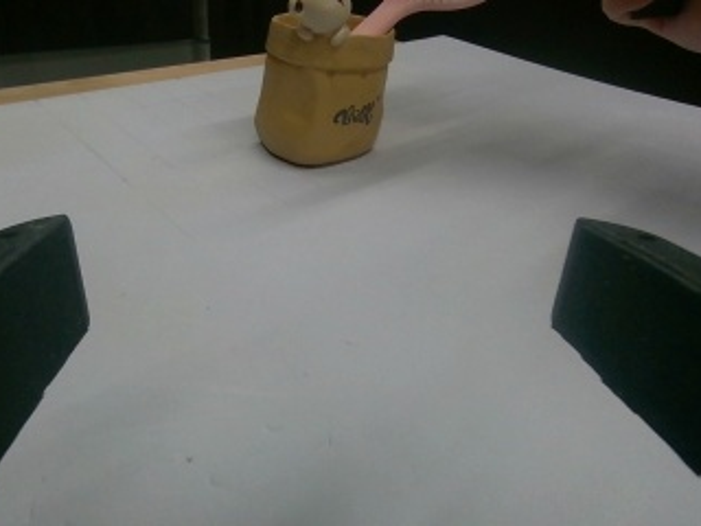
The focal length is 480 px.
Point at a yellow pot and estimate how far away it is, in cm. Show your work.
Pixel: (320, 106)
Edges: (310, 165), (330, 44)
Apparent span = √((330 − 310)² + (165 − 44)²) = 123 px
Actual span ≈ 7.0 cm
Depth = focal length × actual span / apparent span = 480 × 7.0 / 123 = 27.3 cm
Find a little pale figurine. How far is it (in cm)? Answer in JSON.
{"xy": [325, 25], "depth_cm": 24.9}
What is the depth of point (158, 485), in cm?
13.4
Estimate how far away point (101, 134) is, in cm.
31.9
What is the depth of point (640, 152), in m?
0.371
